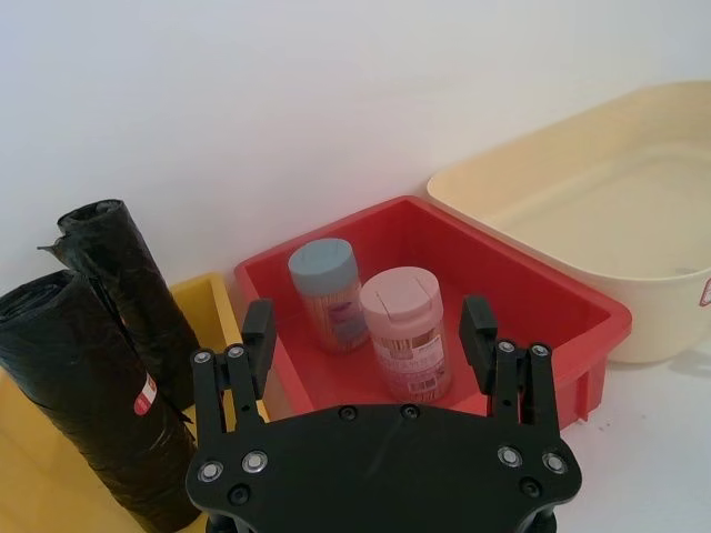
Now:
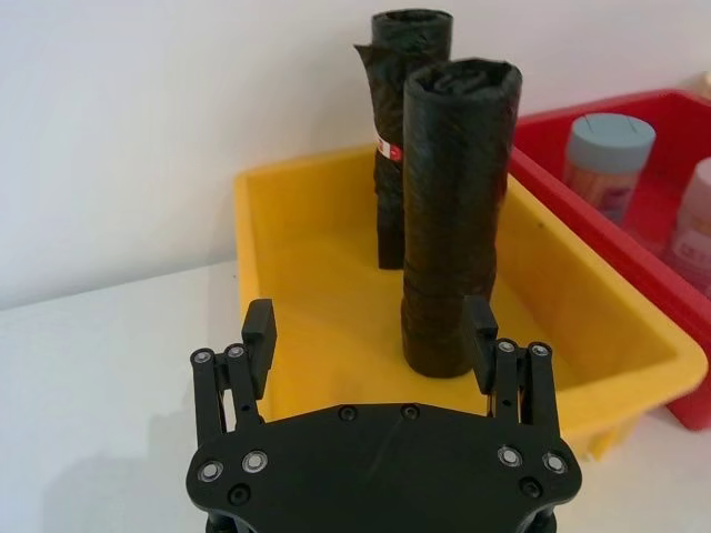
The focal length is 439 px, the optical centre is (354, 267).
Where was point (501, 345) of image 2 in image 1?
on the gripper
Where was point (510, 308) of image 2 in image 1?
hidden
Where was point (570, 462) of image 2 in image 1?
on the gripper
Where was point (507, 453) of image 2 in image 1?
on the gripper
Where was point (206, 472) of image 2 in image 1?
on the gripper
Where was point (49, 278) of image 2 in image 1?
out of view
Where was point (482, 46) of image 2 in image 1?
[206, 203]
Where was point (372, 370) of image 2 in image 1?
out of view
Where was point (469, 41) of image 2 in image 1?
[192, 203]
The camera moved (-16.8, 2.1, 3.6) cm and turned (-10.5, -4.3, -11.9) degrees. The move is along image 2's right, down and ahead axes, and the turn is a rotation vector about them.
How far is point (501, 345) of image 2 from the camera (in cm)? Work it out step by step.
In image 1: it moves with the camera, so can't triangulate
Depth: about 15.0 cm
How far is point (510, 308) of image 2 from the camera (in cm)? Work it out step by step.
In image 1: hidden, so can't triangulate
Depth: about 29.2 cm
